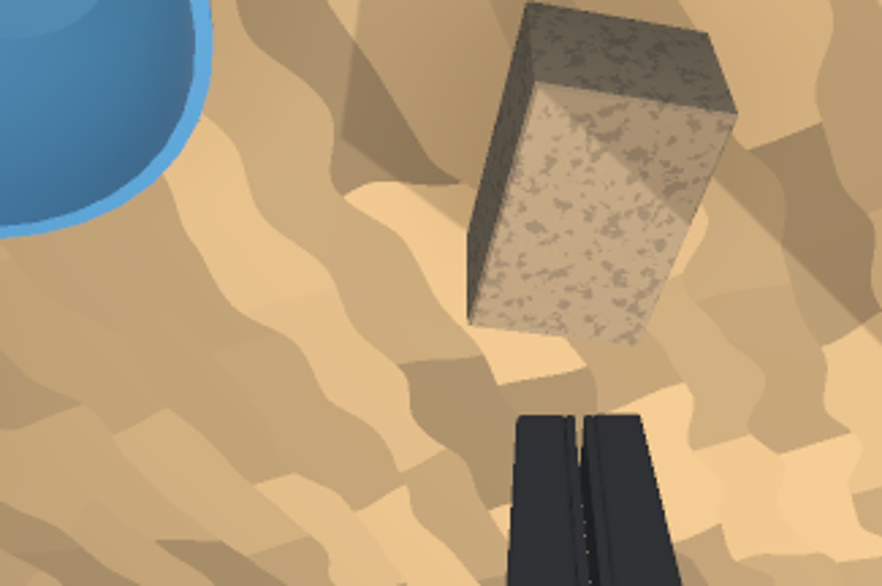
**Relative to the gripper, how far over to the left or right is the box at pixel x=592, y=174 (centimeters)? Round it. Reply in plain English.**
Close to 1 centimeter to the right.

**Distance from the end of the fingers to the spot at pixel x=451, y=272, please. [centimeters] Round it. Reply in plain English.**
Around 14 centimeters, I'd say.

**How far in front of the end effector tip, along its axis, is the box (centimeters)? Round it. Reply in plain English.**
Estimated 8 centimeters.

